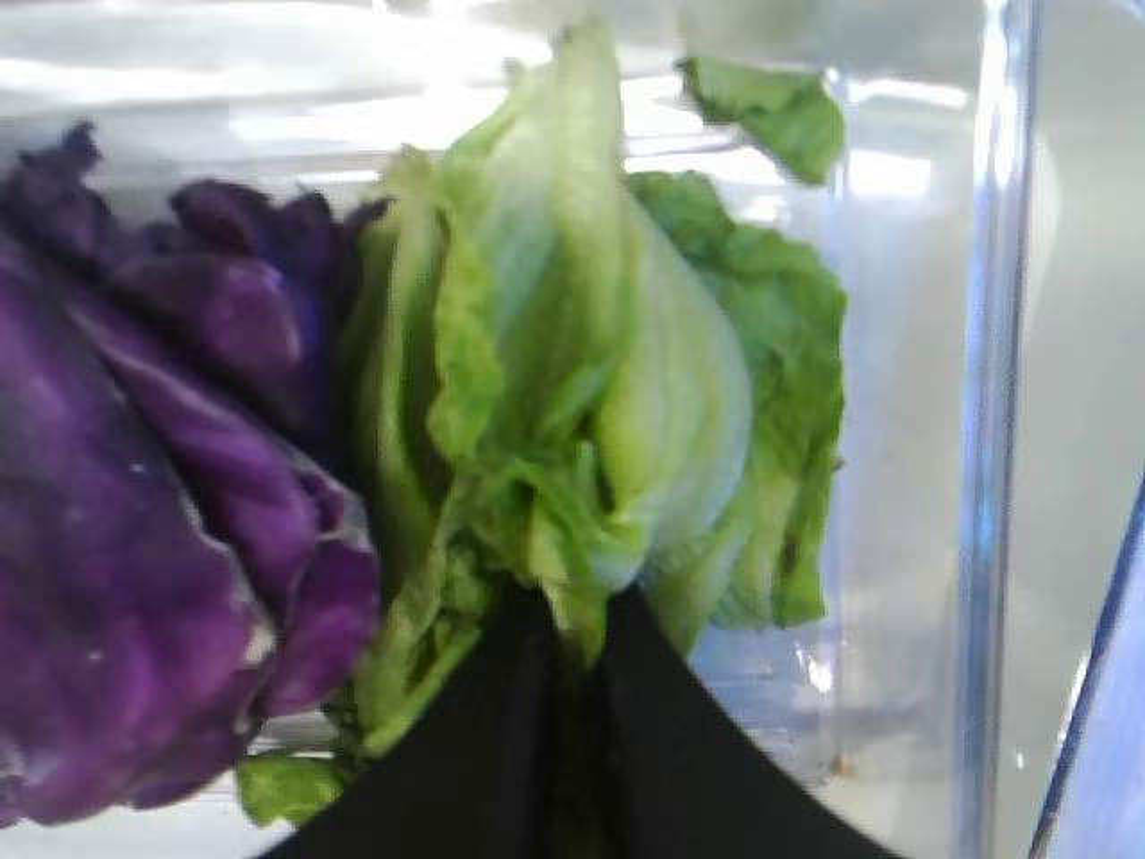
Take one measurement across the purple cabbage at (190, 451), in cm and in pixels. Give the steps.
Actual size ~ 8.4 cm
Endpoints: (190, 185), (190, 793)
Size in the image = 793 - 185 = 608 px
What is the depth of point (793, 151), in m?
0.13
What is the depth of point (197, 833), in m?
0.16
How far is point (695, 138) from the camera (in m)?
0.13
